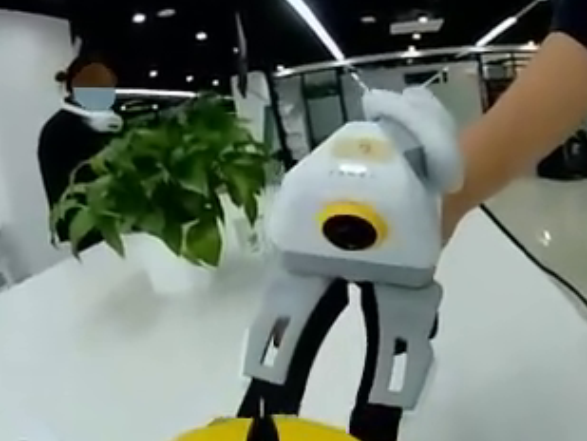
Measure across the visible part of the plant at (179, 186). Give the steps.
True size ≈ 30.6 cm
Opposite edges: (113, 247), (244, 129)
Apparent size = sqrt((244 - 113)^2 + (247 - 129)^2) = 176 px
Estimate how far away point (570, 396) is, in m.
0.265
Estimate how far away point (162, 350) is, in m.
0.519
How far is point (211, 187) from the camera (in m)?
0.636
